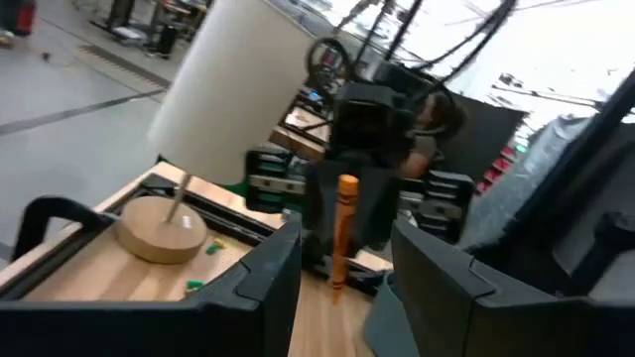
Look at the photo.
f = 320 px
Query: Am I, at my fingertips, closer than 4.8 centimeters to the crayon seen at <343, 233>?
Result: no
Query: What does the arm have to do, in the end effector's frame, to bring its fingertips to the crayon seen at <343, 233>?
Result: right: 0.4 centimeters, down: 3.8 centimeters, forward: 7.0 centimeters
